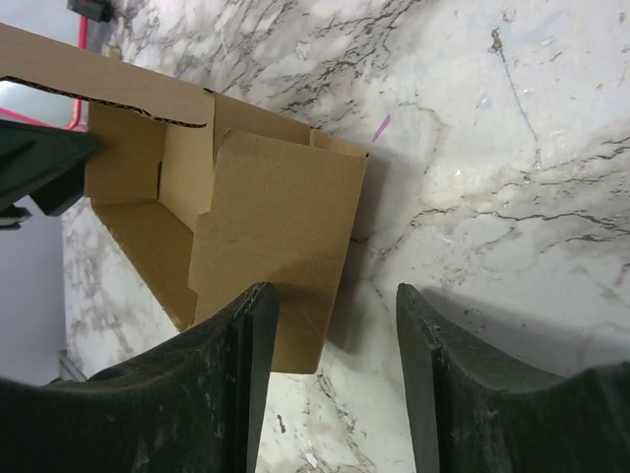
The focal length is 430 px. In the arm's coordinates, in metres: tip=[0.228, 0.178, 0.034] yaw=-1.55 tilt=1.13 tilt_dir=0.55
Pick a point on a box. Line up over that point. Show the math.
Box: at (223, 186)
Going straight down, the gripper lands at: (380, 288)
Offset right in the picture ≈ -0.010 m
Offset up in the picture ≈ 0.035 m
Picture right, in the arm's axes = (cos(yaw), sin(yaw)) = (cos(-1.55), sin(-1.55)) = (0.021, -1.000)
Picture up, in the arm's axes = (-sin(yaw), cos(yaw)) = (1.000, 0.021)
Move = offset right * picture right + offset up * picture up = -0.010 * (0.021, -1.000) + 0.035 * (1.000, 0.021) = (0.035, 0.011) m
Target = tip + move = (0.228, 0.178) + (0.035, 0.011) = (0.263, 0.189) m
Length of the move = sqrt(0.035^2 + 0.011^2) = 0.037 m
Lined up to begin with (within 0.02 m)? 0.037 >= 0.02, so no
